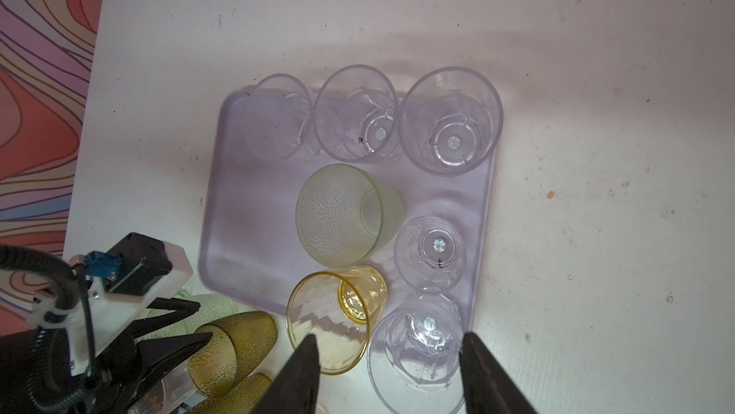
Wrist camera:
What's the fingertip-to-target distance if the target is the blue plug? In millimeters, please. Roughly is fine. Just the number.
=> 241
